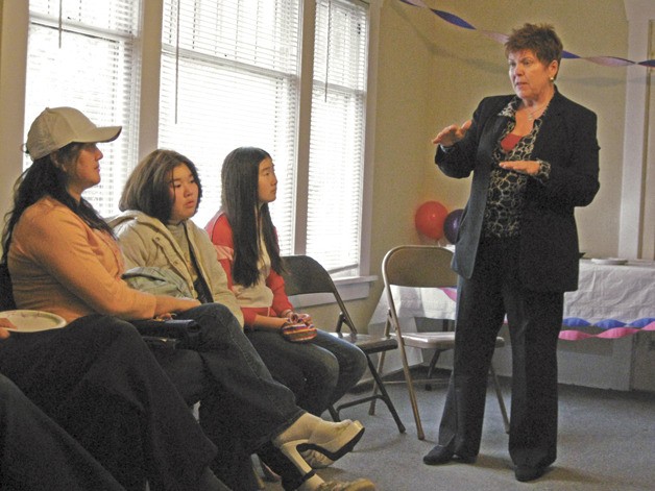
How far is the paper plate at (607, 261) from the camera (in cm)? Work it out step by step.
Edge pixels: (591, 261), (628, 261)
True size ≈ 19.8 cm
Size in pixels = 628 − 591 = 37 px
Focal length ≈ 940 px
Depth = focal length × true size ÷ size in pixels = 940 × 19.8 ÷ 37 = 503.0 cm
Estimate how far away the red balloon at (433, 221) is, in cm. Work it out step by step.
Edge pixels: (431, 200), (431, 240)
True size ≈ 25.1 cm
Size in pixels = 240 − 200 = 40 px
Depth = focal length × true size ÷ size in pixels = 940 × 25.1 ÷ 40 = 589.9 cm
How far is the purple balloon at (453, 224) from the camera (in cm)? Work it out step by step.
Edge pixels: (458, 208), (450, 244)
True size ≈ 22.2 cm
Size in pixels = √((458 − 450)² + (244 − 208)²) = 37 px
Depth = focal length × true size ÷ size in pixels = 940 × 22.2 ÷ 37 = 564.0 cm
